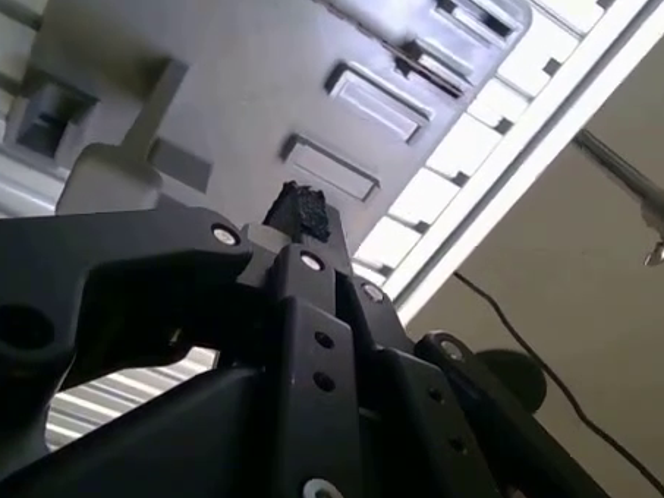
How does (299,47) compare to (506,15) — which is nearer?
(506,15)

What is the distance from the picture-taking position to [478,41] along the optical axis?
306mm

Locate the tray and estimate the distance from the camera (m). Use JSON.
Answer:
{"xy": [201, 25], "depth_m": 0.289}

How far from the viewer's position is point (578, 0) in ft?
1.014

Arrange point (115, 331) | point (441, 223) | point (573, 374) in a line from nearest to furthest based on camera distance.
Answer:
point (115, 331) < point (441, 223) < point (573, 374)

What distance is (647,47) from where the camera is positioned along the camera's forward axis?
1.062 ft

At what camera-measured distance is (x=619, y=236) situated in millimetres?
1398

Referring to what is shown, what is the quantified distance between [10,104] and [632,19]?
13.49 inches

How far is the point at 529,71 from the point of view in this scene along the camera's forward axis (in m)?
0.327

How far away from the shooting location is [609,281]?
1.474 m

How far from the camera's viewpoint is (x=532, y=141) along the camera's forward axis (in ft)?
1.162

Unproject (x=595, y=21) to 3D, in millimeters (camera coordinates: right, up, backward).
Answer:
(139, 121, -315)

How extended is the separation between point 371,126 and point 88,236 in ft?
0.839

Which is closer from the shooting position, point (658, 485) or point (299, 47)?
point (299, 47)

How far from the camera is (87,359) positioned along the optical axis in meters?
0.090

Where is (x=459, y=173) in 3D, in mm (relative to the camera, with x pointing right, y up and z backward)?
(78, 46, -361)

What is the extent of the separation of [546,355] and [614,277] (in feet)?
0.912

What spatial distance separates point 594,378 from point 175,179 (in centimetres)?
164.7
